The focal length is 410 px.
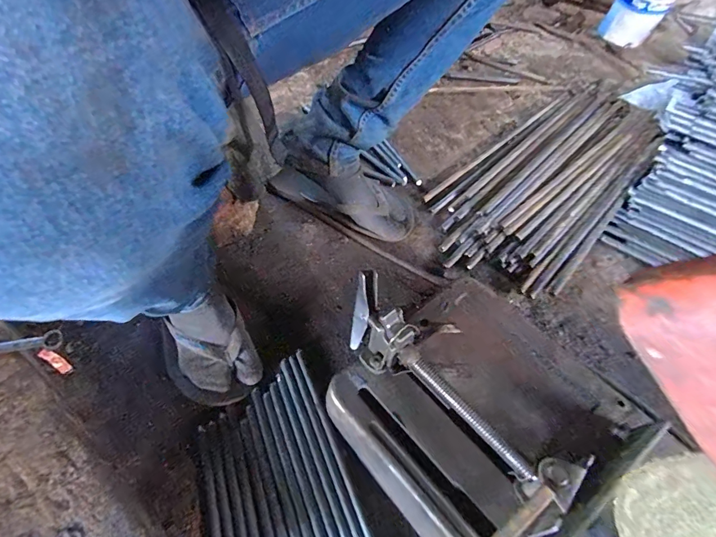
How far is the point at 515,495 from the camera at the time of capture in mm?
417

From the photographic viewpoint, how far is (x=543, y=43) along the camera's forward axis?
1.07m

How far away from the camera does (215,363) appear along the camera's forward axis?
0.50m

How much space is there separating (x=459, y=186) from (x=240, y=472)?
1.947ft

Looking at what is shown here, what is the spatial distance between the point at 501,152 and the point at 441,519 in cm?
66.6

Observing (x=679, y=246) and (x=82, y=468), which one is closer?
(x=82, y=468)

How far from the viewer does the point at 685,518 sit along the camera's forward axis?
19.3 centimetres

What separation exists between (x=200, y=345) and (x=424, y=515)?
12.62 inches

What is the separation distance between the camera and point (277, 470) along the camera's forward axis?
1.529ft

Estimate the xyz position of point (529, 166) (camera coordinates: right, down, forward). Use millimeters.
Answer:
(318, -191, 793)

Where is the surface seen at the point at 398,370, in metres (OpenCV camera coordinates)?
(0.046, 0.120, 0.484)

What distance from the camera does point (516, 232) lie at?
67.6 centimetres

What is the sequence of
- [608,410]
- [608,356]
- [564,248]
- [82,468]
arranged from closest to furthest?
[82,468]
[608,410]
[608,356]
[564,248]

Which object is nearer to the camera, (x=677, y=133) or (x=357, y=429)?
(x=357, y=429)

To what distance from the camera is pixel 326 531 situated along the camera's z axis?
0.44m

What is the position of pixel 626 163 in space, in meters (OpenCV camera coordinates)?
(0.476, -0.187, 0.772)

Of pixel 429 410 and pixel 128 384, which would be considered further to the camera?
pixel 128 384

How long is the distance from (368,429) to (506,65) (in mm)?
930

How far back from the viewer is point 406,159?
2.589 ft

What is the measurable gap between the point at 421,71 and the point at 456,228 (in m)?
0.26

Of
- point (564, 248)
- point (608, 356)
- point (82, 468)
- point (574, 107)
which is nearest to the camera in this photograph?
point (82, 468)

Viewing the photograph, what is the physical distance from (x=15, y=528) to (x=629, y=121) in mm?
1168

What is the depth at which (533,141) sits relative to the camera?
2.746ft
